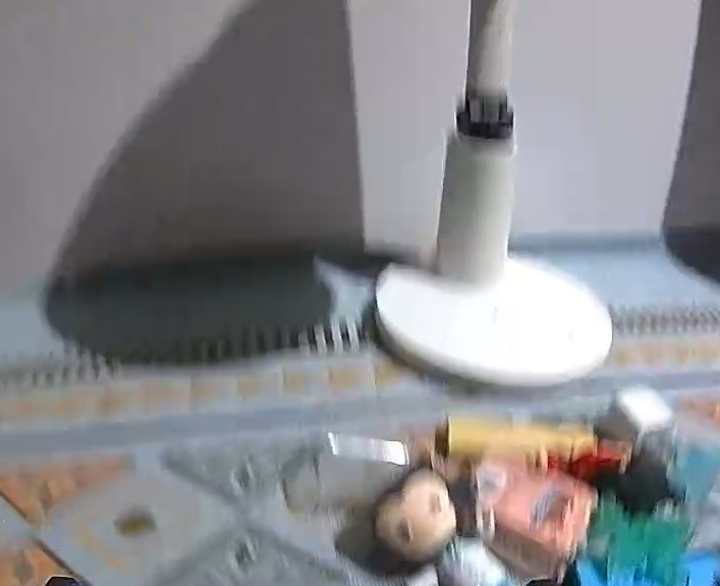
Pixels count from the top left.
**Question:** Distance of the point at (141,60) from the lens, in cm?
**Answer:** approx. 38.5 centimeters

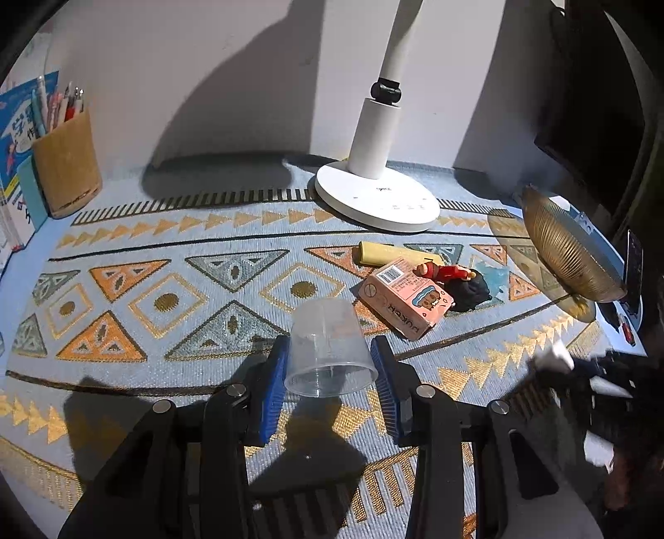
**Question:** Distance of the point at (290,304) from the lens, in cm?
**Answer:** approx. 17.1 centimeters

